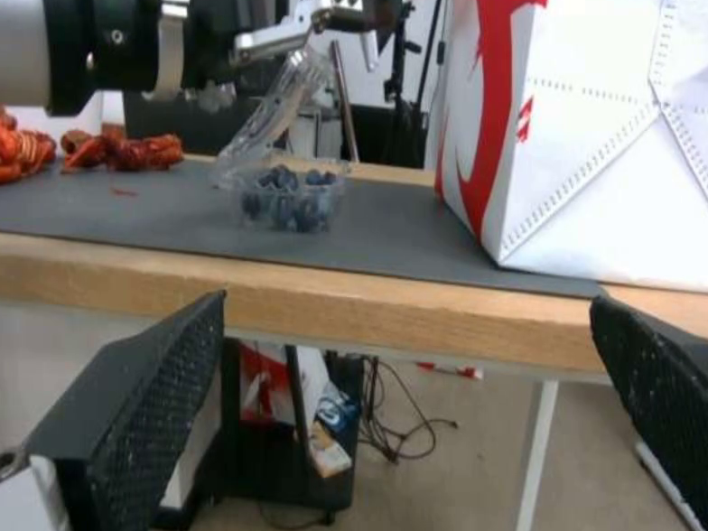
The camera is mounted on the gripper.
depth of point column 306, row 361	131.9 centimetres.
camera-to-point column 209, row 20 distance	23.0 centimetres.
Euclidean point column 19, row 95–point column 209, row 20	9.0 centimetres.
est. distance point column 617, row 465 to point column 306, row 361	115.0 centimetres.
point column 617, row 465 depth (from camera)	150.4 centimetres.
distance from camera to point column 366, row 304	24.4 centimetres.
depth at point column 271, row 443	133.3 centimetres.
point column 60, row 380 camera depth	108.6 centimetres.
